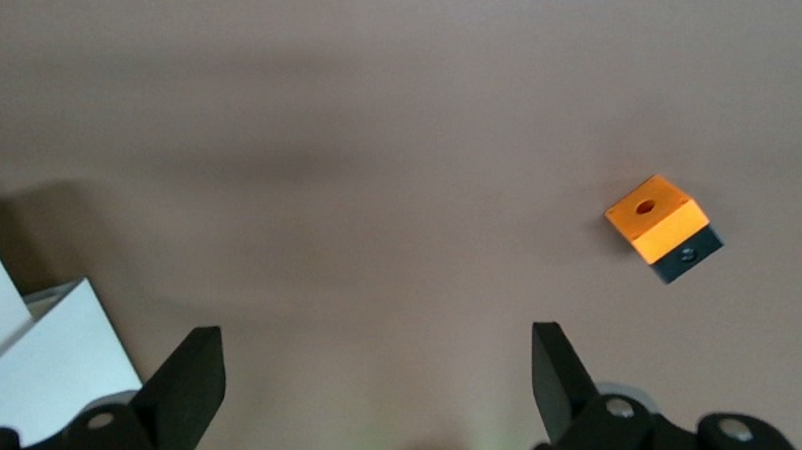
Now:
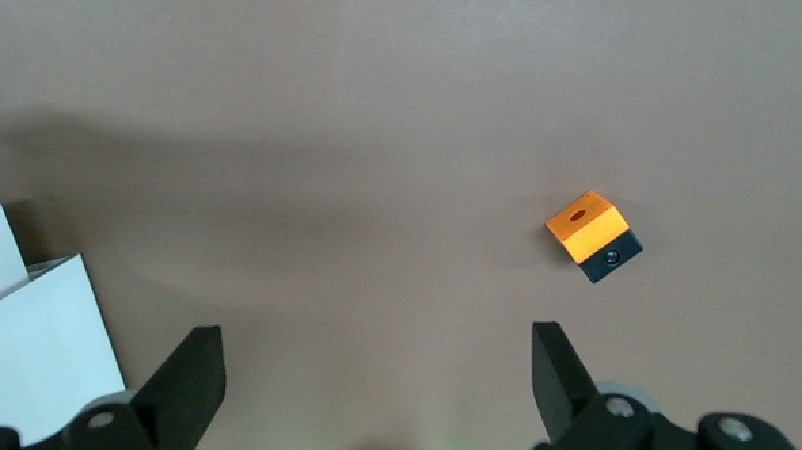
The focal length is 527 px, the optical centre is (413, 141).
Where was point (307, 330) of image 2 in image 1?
[345, 339]
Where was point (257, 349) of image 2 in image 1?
[292, 361]
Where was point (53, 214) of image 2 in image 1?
[51, 237]
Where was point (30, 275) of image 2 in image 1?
[32, 312]
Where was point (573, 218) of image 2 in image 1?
[640, 211]
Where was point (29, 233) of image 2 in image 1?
[27, 259]
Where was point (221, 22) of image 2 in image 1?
[217, 6]
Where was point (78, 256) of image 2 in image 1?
[84, 282]
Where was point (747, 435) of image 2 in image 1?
on the gripper
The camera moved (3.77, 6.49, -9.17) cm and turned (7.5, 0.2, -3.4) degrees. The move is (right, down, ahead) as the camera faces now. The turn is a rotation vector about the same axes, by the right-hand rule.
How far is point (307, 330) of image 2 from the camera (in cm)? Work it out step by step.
In image 1: (345, 339)
Lens distortion: small
With the camera's turn undone = (345, 339) rotated by (-7.5, -0.2, 3.4) degrees = (324, 418)
Parallax in y = 418 − 330 = 88 px
Pixels from centre = 418 − 141 = 277 px
Depth = (focal length × move down − pixels from centre × move ahead) / parallax = (527 × 6.49 − 277 × (-9.17)) / 88 = (3420.23 − (-2540.09)) / 88 = 5960.32 / 88 = 67.7 cm
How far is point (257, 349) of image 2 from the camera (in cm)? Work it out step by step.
In image 1: (292, 361)
Lens distortion: small
With the camera's turn undone = (292, 361) rotated by (-7.5, -0.2, 3.4) degrees = (266, 439)
Parallax in y = 439 − 349 = 90 px
Pixels from centre = 439 − 141 = 298 px
Depth = (focal length × move down − pixels from centre × move ahead) / parallax = (527 × 6.49 − 298 × (-9.17)) / 90 = (3420.23 − (-2732.66)) / 90 = 6152.89 / 90 = 68.4 cm
